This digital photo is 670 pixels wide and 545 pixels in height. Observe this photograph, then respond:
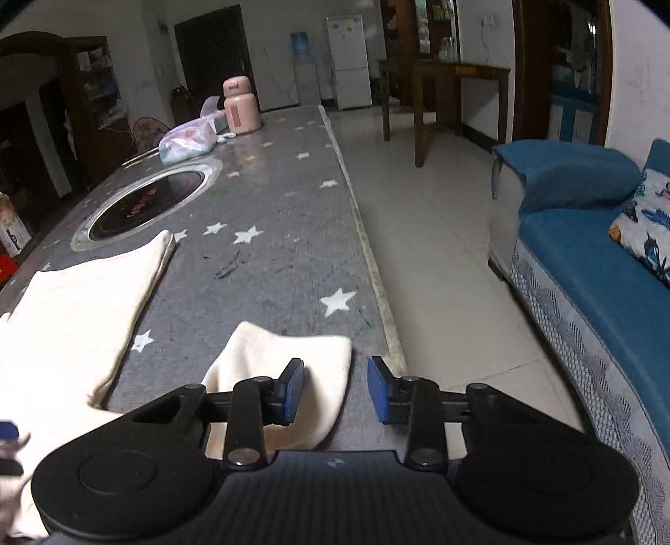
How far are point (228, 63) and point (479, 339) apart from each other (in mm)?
4819

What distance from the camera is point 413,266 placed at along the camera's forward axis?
49.78 inches

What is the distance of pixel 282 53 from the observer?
3566 mm

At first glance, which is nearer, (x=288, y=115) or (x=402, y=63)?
(x=288, y=115)

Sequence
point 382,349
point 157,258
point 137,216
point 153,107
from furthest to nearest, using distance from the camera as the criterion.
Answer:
1. point 153,107
2. point 137,216
3. point 157,258
4. point 382,349

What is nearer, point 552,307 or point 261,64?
point 552,307

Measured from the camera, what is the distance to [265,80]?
3822mm

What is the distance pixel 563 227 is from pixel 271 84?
4.553 metres

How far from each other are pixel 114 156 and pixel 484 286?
4090 millimetres

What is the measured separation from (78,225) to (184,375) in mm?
538

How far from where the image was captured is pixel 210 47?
328.4 cm

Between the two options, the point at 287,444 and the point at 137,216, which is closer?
the point at 287,444

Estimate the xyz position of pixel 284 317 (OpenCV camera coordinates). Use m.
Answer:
(-0.035, 0.018, 0.213)

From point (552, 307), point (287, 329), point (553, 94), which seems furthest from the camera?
point (553, 94)

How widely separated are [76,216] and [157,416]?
2.453 ft

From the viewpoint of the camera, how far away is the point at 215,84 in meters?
3.684

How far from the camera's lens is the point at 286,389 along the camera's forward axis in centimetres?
10.1

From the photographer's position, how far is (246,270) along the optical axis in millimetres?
258

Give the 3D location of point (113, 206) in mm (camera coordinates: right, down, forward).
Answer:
(-439, -166, 490)

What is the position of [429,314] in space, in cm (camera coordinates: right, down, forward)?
(33.2, 8.3, 106.5)

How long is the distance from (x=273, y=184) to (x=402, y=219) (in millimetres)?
1250

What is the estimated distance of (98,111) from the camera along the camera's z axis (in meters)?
2.462

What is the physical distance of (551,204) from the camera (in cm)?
80.1
